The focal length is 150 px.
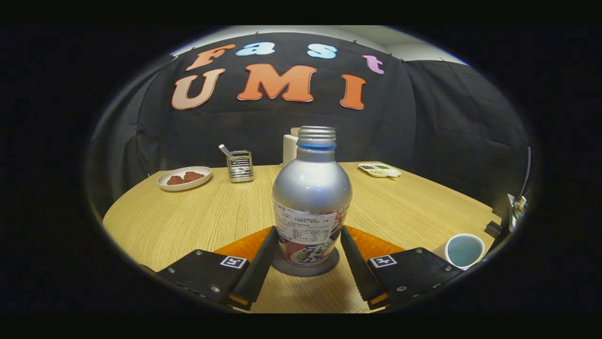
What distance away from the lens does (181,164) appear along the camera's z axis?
0.557 meters

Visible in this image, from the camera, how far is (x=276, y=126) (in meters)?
0.595

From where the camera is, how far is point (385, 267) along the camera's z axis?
0.061 metres

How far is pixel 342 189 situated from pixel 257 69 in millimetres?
662

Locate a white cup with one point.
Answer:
(463,250)

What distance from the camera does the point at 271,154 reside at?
2.096 ft

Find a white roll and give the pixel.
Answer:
(289, 148)

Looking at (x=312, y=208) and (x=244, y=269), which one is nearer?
(x=244, y=269)

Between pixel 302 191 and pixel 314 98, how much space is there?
612mm

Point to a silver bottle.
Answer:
(312,189)

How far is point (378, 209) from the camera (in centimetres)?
29.6

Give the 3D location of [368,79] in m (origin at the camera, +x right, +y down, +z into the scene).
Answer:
(0.319, -0.542, 0.567)

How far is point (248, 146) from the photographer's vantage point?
23.82 inches

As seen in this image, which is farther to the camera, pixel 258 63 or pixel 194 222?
pixel 258 63

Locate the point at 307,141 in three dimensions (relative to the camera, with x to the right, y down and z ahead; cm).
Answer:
(0.2, -2.7, 10.3)

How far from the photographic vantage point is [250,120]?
22.05 inches

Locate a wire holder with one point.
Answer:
(240, 165)

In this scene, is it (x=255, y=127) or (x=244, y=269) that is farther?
(x=255, y=127)

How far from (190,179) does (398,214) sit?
0.550m

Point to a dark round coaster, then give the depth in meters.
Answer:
[306, 270], 0.138 meters

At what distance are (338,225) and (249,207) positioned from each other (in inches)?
8.73

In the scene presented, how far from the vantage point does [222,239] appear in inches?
7.49

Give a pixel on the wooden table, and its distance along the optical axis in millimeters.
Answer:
[188, 216], 224 millimeters
